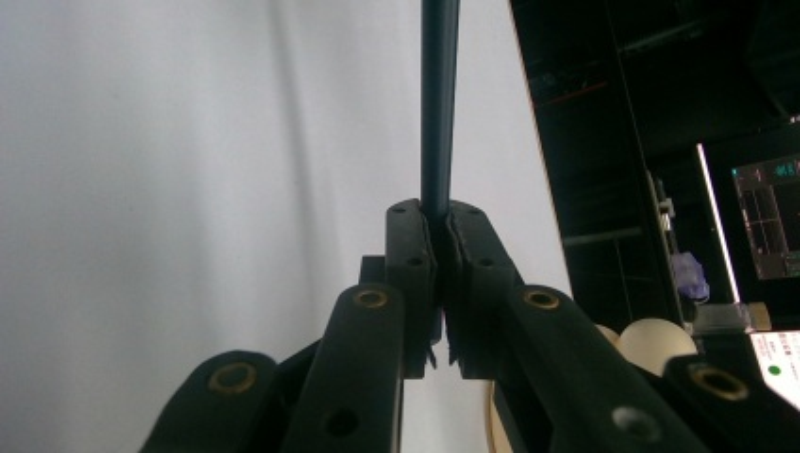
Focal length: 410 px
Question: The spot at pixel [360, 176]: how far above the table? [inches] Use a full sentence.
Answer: The spot at pixel [360, 176] is 0.0 inches above the table.

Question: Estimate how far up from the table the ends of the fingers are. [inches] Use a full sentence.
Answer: The tool tip's height over the table is 2.0 inches.

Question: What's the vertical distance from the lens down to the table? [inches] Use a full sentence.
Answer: The camera is 4.2 inches above the table.

